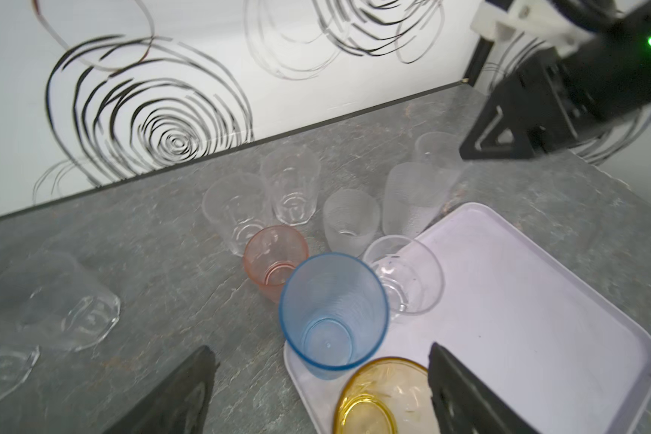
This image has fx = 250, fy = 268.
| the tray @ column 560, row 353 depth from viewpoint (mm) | 301 |
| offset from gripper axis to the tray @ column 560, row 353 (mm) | right by 288, down by 188 |
